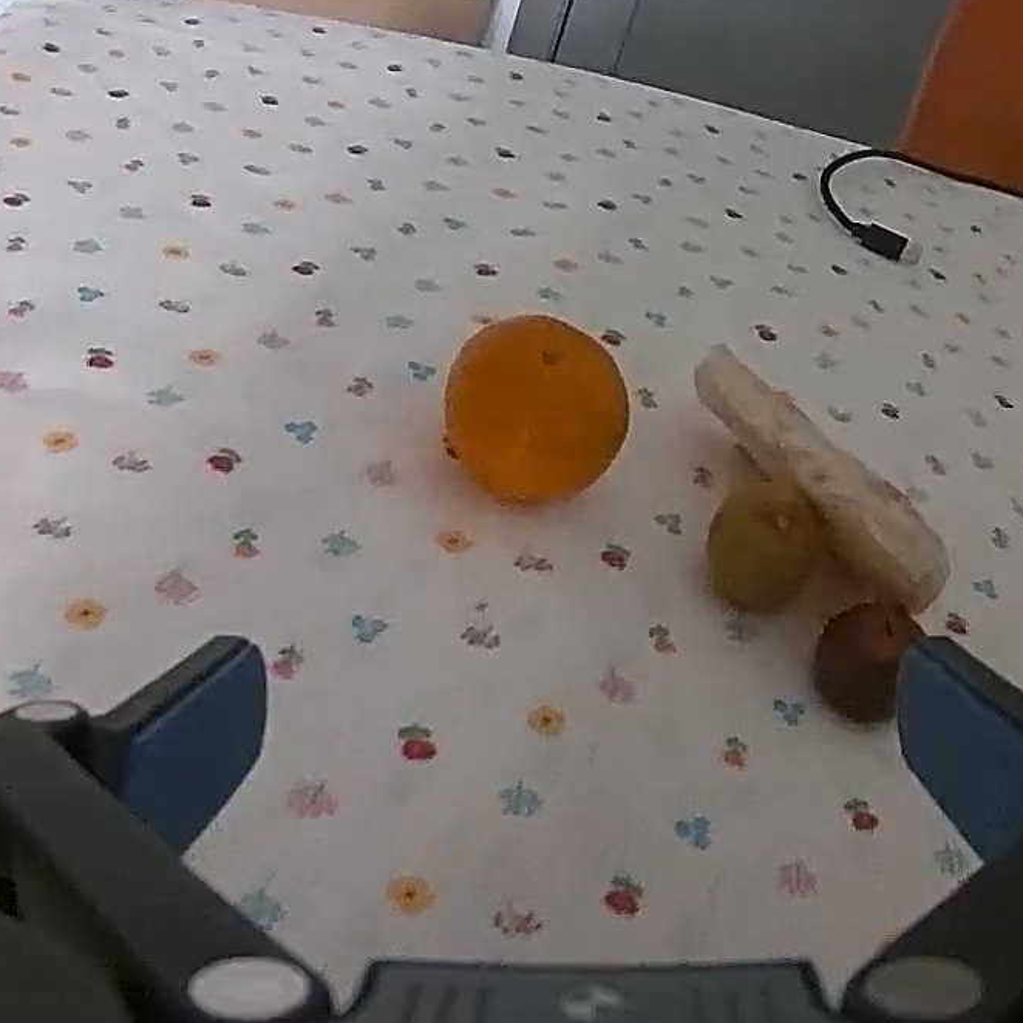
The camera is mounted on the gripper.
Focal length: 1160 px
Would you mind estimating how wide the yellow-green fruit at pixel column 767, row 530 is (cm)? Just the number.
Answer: 2.5
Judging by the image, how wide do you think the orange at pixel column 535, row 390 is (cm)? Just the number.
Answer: 4.1
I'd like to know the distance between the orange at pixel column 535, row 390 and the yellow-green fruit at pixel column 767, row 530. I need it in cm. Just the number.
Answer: 6.0
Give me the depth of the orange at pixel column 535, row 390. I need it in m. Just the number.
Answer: 0.252
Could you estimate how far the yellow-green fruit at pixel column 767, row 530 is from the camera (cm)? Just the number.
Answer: 25.1
